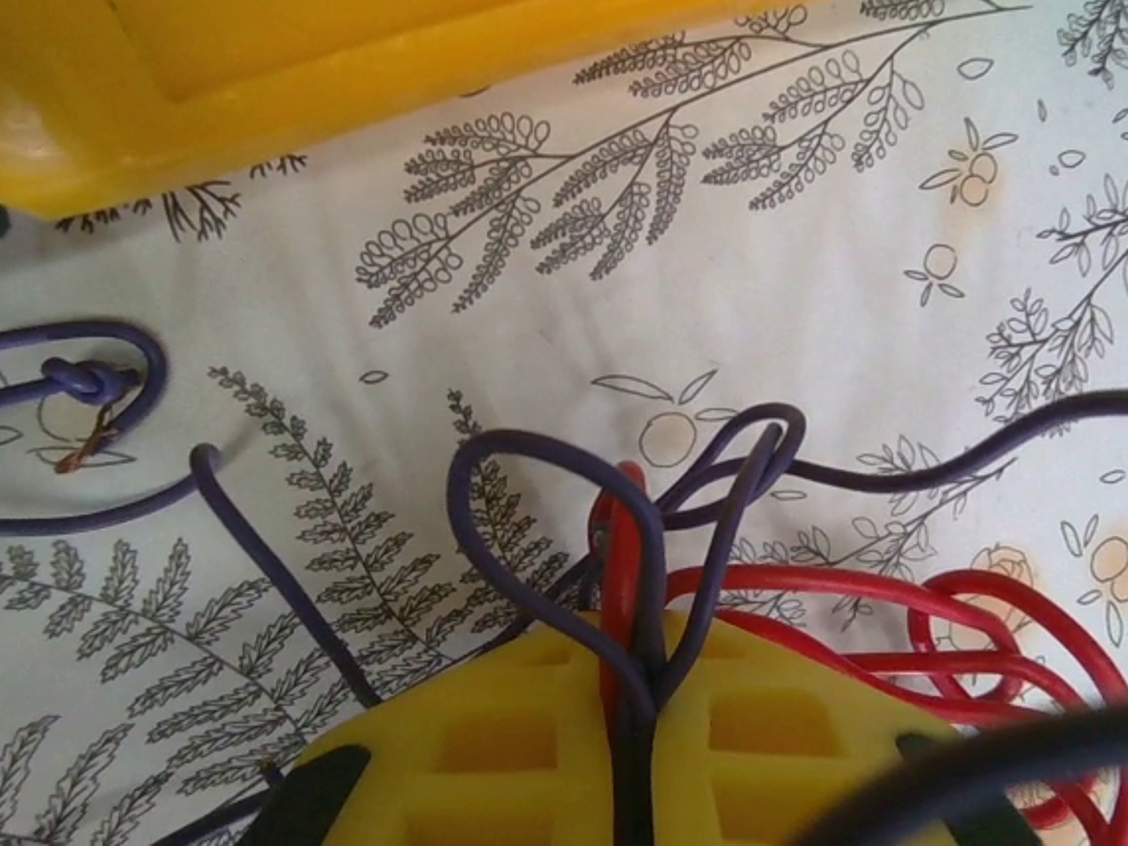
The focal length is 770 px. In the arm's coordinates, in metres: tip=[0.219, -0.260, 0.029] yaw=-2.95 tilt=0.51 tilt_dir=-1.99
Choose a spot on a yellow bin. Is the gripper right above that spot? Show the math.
Yellow bin: pixel (172, 42)
Where the gripper would land: (599, 616)
Offset right in the picture ≈ -0.042 m
Offset up in the picture ≈ 0.060 m
Picture right, in the arm's axes = (cos(yaw), sin(yaw)) = (cos(-2.95), sin(-2.95)) = (-0.982, -0.190)
Picture up, in the arm's axes = (-sin(yaw), cos(yaw)) = (0.190, -0.982)
Move = offset right * picture right + offset up * picture up = -0.042 * (-0.982, -0.190) + 0.060 * (0.190, -0.982) = (0.053, -0.051) m
Goal = tip + move = (0.219, -0.260) + (0.053, -0.051) = (0.272, -0.311) m
Distance to move = sqrt(0.053^2 + (-0.051)^2) = 0.074 m
Lined up (within 0.02 m)? 0.074 >= 0.02, so no
